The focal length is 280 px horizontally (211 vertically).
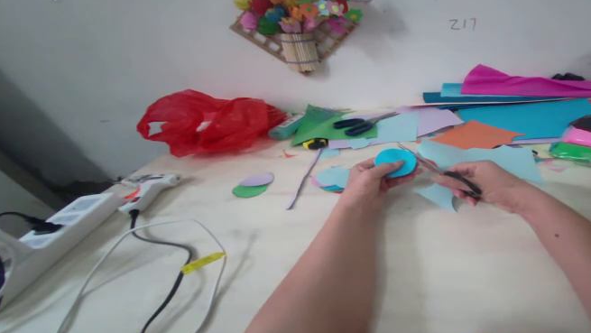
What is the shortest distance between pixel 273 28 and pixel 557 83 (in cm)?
69.4

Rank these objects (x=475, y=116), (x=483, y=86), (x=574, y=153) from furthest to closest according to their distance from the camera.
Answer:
(x=483, y=86), (x=475, y=116), (x=574, y=153)

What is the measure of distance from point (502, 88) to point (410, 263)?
0.615 metres

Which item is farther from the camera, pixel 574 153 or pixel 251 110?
pixel 251 110

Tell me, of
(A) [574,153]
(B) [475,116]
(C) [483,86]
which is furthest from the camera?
(C) [483,86]

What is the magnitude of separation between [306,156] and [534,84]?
59.2cm

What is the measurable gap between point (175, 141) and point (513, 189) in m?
0.663

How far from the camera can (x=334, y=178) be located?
1.590ft

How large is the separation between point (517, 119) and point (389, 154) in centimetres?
34.8

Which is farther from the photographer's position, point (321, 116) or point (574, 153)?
point (321, 116)

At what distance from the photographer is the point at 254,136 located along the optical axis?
2.223 ft

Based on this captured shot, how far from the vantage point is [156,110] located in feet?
2.352

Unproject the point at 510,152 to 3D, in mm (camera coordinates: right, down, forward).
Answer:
(372, -29, 414)

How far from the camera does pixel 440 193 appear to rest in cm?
35.6

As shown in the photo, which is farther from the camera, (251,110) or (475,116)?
(251,110)

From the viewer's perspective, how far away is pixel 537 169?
369 mm

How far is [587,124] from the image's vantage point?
0.388m

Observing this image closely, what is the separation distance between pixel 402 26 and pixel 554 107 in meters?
0.439

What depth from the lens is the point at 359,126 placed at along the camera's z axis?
0.656 m

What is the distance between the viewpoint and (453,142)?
499 mm

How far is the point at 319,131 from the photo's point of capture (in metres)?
0.685

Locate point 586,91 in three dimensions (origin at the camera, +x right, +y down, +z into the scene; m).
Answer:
(0.652, -0.223, 0.466)

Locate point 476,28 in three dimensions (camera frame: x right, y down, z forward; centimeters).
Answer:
(41.8, -43.9, 54.7)
